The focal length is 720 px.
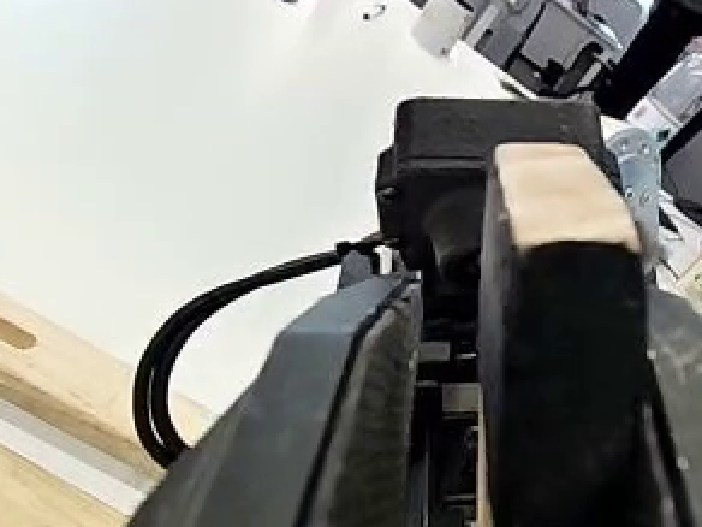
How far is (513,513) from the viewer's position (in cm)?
7.0

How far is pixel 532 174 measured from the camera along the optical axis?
7.3cm

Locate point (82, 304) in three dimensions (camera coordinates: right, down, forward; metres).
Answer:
(-0.137, 0.022, 0.430)

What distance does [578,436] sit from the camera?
0.066 m

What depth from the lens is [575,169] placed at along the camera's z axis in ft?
0.237

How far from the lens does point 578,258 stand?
0.207 ft

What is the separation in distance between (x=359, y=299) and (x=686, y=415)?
3.8 centimetres

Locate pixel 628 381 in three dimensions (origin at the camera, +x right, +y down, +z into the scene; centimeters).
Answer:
(2.5, 1.1, 6.4)

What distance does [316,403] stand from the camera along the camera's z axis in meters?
0.071

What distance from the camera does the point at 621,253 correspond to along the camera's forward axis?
0.203 ft

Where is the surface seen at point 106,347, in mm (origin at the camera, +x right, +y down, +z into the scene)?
(-121, 43, 415)

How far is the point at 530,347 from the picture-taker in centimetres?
6.6

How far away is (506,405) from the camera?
0.224ft
